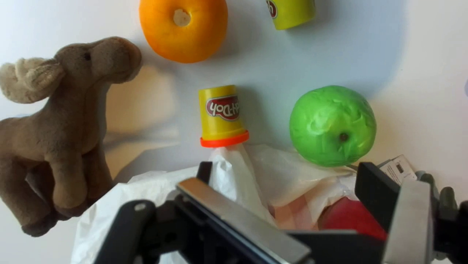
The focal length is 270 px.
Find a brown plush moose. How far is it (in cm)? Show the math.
Position in the image: (70, 121)
Edge pixels: (70, 44), (70, 217)
Size in the image = 217 − 44 = 173 px
Real size ≈ 17.5 cm
Distance from the camera = focal length × real size ÷ size in the image = 270 × 17.5 ÷ 173 = 27.3 cm
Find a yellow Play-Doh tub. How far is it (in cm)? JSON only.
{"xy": [221, 113], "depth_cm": 25.1}
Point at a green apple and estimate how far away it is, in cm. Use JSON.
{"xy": [332, 126], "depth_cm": 22.1}
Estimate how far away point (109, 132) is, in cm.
31.2
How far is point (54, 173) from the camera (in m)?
0.264
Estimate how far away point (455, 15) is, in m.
0.268
